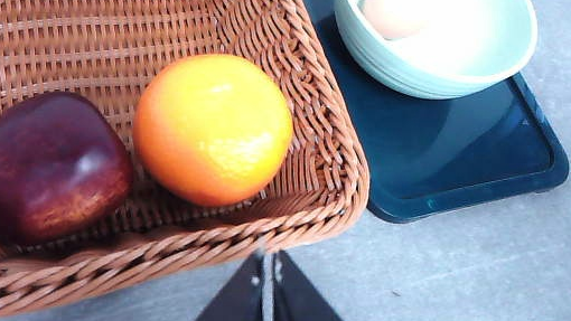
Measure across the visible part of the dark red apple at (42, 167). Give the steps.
Real size ~ 5.7 cm
Edge pixels: (7, 109), (79, 229)
Size in the image = sqrt((79 - 7)**2 + (229 - 109)**2) = 140 px
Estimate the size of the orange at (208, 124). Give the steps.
Real size ~ 7.3 cm
Edge pixels: (158, 74), (266, 182)
Size in the image = sqrt((266 - 158)**2 + (182 - 74)**2) = 153 px
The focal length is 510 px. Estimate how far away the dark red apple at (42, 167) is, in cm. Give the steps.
Distance = focal length * real size / size in the image = 510 * 5.7 / 140 = 20.8 cm
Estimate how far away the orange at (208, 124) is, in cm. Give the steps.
Distance = focal length * real size / size in the image = 510 * 7.3 / 153 = 24.3 cm
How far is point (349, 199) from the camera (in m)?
0.234
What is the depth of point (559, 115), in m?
0.393
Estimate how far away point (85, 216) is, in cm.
21.2
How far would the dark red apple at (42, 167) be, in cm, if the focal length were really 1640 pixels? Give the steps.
Distance = focal length * real size / size in the image = 1640 * 5.7 / 140 = 66.8 cm
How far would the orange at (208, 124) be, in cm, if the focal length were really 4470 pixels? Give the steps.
Distance = focal length * real size / size in the image = 4470 * 7.3 / 153 = 213.3 cm
